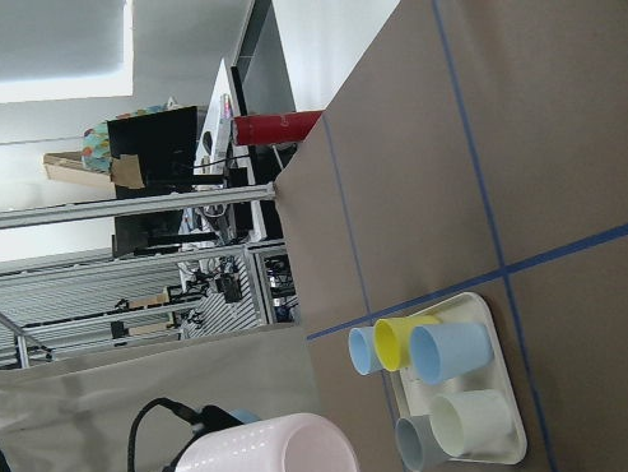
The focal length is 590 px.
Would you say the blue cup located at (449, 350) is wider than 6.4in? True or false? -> false
